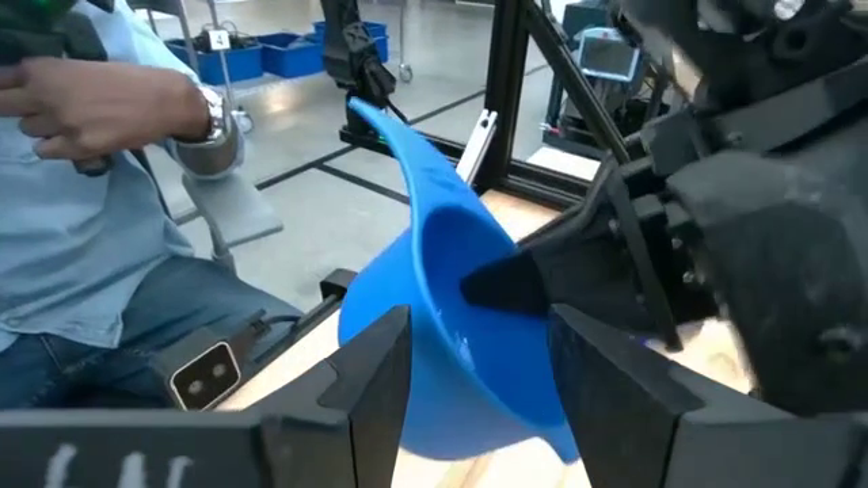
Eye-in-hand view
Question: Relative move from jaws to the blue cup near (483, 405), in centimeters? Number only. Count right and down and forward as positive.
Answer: [+0.2, +2.3, -0.4]

